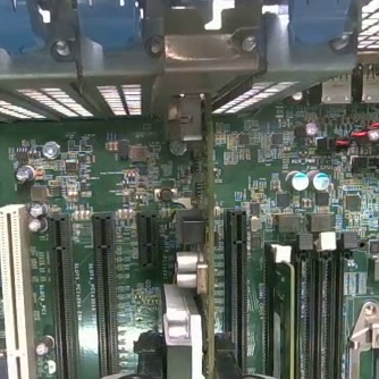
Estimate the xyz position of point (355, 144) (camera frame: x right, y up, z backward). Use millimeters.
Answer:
(78, 21, -217)

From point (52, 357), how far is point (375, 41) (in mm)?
193

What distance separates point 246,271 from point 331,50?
0.132m

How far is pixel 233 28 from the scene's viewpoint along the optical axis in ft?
0.330

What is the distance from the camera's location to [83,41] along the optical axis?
0.096 metres

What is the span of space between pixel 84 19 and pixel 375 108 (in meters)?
0.171

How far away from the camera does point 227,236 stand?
0.696 ft

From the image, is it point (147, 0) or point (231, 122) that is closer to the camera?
point (147, 0)

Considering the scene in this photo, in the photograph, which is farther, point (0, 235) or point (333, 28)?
point (0, 235)

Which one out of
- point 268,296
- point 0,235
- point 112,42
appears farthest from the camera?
point 268,296

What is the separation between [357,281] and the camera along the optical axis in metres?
0.222

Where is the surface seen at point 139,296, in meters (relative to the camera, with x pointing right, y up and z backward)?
(-0.024, -0.052, -0.213)

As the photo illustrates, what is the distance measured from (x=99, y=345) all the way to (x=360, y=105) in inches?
6.66

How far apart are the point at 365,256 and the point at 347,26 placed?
152 mm

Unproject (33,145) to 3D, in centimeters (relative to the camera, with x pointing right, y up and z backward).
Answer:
(-7.3, 2.0, -20.4)

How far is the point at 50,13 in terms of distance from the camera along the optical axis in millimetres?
94

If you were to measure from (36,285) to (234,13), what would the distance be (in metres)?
0.160

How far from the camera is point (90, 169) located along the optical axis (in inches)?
8.16

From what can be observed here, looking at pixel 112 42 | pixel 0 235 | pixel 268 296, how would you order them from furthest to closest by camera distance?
pixel 268 296 > pixel 0 235 > pixel 112 42

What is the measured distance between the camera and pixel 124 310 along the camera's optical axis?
0.213 meters

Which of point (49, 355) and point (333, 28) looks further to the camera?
point (49, 355)

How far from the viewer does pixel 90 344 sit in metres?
0.212

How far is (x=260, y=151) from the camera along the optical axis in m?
0.214
